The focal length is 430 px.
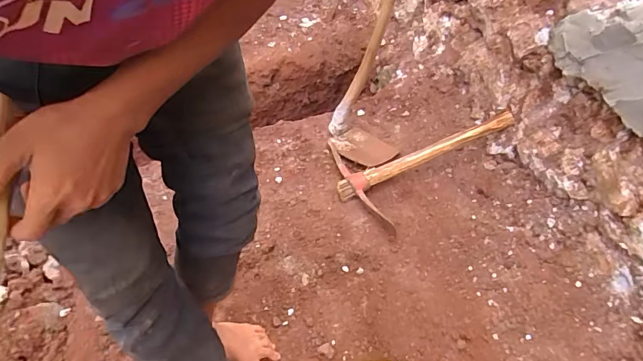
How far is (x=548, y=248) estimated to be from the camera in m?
1.153

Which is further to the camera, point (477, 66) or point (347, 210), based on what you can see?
point (477, 66)

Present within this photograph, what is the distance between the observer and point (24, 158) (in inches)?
14.71

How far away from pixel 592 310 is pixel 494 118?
0.635 metres

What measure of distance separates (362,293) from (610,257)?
636 mm

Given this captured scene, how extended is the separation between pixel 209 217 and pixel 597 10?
111.3cm

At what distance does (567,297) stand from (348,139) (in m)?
0.823

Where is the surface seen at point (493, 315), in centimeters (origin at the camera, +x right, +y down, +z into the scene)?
(41.7, 32.4, 103.8)

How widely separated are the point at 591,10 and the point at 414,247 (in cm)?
79.5

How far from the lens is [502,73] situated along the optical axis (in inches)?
55.54

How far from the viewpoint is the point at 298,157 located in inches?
57.23

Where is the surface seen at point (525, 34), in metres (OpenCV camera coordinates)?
(0.633, -0.450, 1.275)

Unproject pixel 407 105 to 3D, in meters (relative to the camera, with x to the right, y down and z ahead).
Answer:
(0.343, -0.297, 1.663)

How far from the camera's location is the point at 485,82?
4.928 feet

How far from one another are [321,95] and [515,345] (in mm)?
1291

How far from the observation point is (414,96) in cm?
167.5

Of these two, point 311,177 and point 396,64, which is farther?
point 396,64

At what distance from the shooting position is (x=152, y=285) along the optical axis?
0.589 meters

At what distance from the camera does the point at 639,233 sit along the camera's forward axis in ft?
3.280

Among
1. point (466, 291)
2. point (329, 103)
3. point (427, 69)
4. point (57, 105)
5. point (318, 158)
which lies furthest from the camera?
point (329, 103)

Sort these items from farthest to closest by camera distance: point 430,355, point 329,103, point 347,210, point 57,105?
point 329,103 → point 347,210 → point 430,355 → point 57,105

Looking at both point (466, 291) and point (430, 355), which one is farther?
point (466, 291)

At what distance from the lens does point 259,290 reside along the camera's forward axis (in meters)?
1.074
